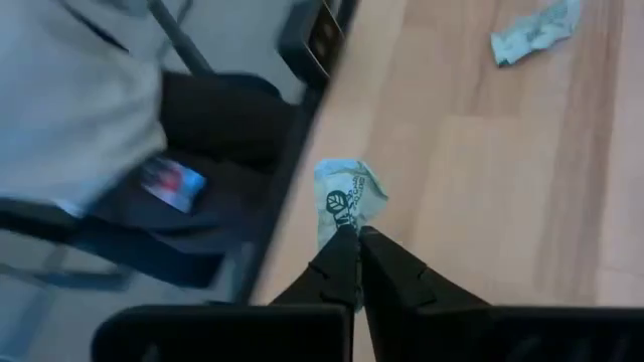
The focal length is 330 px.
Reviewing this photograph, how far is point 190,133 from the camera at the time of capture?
25.16 inches

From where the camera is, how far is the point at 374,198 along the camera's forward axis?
13.4 cm

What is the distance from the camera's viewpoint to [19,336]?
1306 millimetres

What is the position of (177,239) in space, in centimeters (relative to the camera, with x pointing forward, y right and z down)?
(55.6, -25.2, 9.7)

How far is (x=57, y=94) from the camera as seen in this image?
0.464m

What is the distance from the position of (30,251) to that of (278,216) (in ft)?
5.868

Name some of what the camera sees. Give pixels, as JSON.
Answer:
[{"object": "small pale green-and-white packet", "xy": [348, 201]}]

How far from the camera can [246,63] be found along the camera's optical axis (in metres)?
1.424

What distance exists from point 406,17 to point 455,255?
0.195 metres

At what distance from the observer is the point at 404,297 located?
0.062m

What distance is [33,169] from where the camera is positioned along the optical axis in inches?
18.00

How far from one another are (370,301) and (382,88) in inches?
7.84

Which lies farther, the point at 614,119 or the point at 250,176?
the point at 250,176

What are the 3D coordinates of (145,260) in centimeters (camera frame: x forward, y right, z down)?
(59.6, -33.0, 14.3)

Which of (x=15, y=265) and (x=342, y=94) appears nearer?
(x=342, y=94)

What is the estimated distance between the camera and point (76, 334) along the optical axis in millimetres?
1196

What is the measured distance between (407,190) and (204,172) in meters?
0.441

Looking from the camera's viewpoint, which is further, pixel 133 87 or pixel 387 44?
pixel 133 87
